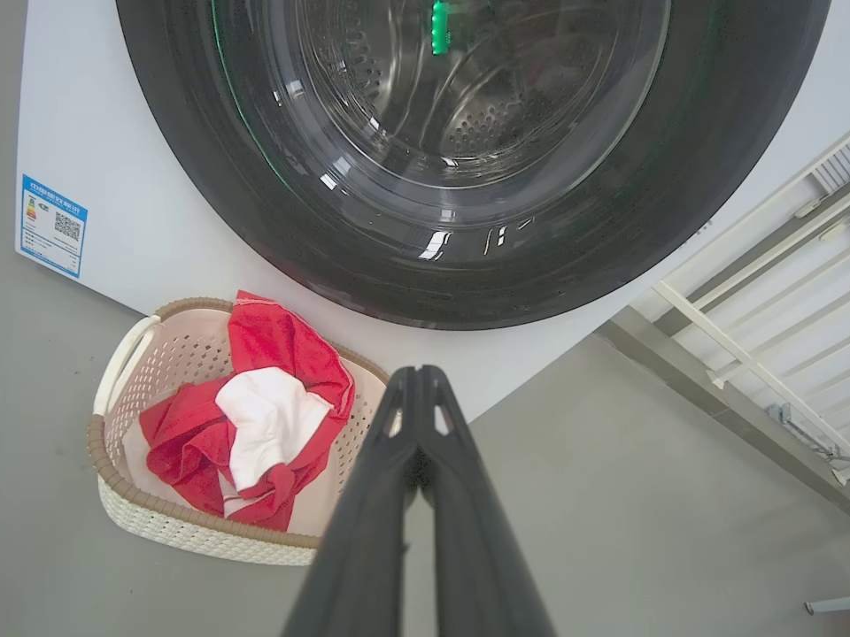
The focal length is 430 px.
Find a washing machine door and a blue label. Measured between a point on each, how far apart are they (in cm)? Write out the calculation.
Washing machine door: at (204, 133), depth ≈ 33.5 cm
Blue label: at (52, 226), depth ≈ 43.9 cm
Gap across the image ≈ 22.2 cm
Depth gap = 43.9 - 33.5 = 10.4 cm
Straight-line distance = sqrt(gap across the image^2 + depth gap^2) = sqrt(22.2^2 + 10.4^2) = 24.5 cm
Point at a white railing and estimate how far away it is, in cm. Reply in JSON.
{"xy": [824, 291], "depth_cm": 128.4}
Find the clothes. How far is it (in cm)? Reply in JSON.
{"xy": [191, 442], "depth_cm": 36.3}
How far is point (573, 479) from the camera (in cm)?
82.1
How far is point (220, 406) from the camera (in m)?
0.392
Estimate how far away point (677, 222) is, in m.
0.345
